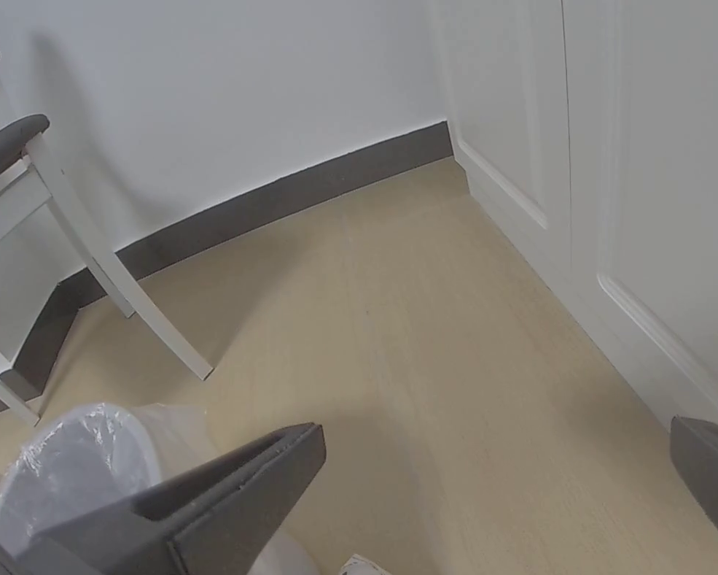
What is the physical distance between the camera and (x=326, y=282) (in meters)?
0.70

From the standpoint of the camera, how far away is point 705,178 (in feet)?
0.46

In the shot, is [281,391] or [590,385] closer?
[590,385]

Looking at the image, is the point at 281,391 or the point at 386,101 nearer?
the point at 281,391

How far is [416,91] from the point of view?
0.78m

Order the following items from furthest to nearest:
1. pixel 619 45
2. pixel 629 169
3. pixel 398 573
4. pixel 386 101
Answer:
pixel 386 101 → pixel 398 573 → pixel 629 169 → pixel 619 45

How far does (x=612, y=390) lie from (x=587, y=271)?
15.4 cm

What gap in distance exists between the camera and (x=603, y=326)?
355 millimetres

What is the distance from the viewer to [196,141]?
80.4 cm

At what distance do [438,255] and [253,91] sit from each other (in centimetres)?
51.8

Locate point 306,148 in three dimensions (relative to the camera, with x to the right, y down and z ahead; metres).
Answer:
(-0.129, -0.306, 0.846)

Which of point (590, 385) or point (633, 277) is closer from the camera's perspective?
point (633, 277)

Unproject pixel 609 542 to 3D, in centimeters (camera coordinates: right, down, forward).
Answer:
(20.7, 24.9, 26.6)

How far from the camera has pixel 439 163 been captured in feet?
2.92

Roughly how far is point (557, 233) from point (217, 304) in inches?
25.43

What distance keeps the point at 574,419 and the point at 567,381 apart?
4.9 centimetres

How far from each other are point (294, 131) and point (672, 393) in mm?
828

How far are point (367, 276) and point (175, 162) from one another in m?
0.52

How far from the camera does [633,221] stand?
222 millimetres

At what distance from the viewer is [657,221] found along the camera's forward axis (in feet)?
0.64

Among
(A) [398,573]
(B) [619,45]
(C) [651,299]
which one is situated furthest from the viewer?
(A) [398,573]

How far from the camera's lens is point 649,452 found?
0.30 meters

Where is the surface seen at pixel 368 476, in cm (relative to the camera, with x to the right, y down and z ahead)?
(0.1, 21.3, 42.1)
